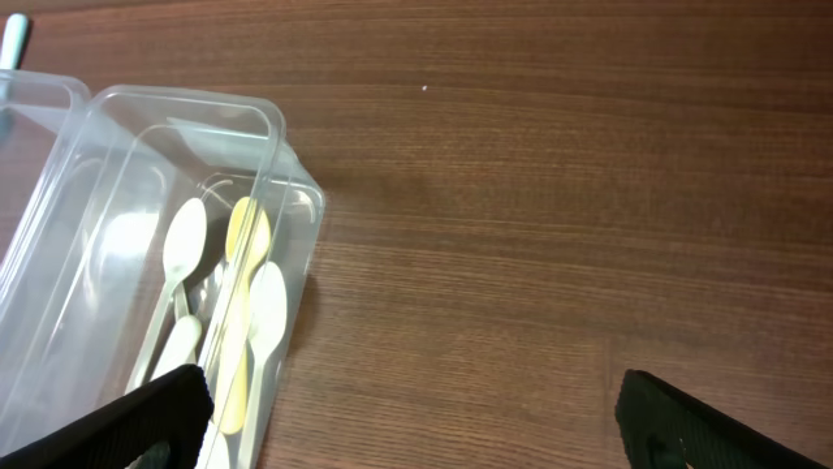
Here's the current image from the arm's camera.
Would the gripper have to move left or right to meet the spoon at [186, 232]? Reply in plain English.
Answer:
Looks like left.
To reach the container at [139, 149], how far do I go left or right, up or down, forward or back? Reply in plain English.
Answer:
Looks like 18.7 centimetres to the left, 0.5 centimetres up and 21.0 centimetres forward.
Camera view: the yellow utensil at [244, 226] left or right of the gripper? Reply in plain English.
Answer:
Left!
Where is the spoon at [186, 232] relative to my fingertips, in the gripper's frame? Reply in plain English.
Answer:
The hand-frame displacement from the fingertips to the spoon at [186, 232] is 16.4 centimetres to the left, 5.4 centimetres down and 20.2 centimetres forward.
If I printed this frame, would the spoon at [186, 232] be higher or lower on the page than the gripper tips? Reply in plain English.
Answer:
In the frame, the spoon at [186, 232] appears higher than the gripper tips.
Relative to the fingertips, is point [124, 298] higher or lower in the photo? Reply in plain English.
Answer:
In the photo, point [124, 298] appears higher than the fingertips.
